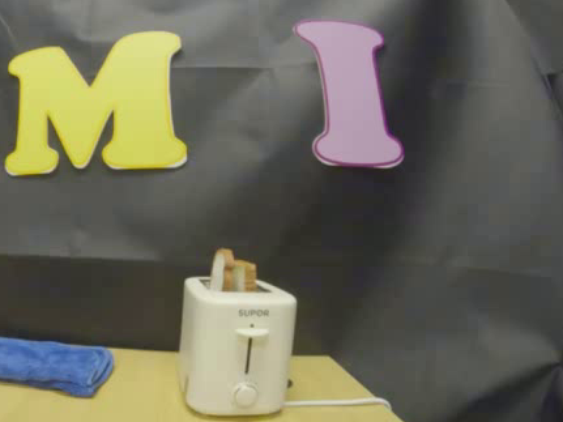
Going by depth from the camera, is the spot at [391, 94] the nearer one relative to the spot at [167, 416]? Write 1 for yes and 0 for no.
=> 0
So how far away from us is the spot at [37, 280] in this picture (mm)? A rough figure will do. Digits only.
=> 607
Between the spot at [216, 12] and the spot at [4, 260], which is nearer the lens?
=> spot at [4, 260]
Estimate how far from the lens the spot at [213, 75] is. In mm, please. A rough figure will do. Digits only.
=> 683
The spot at [5, 81] — depth (mm)? A rough figure will do. Digits only.
=> 673
Between the spot at [213, 75] and the spot at [37, 280], what's the distance (mm)? A rough figure will do. Digits only.
=> 512
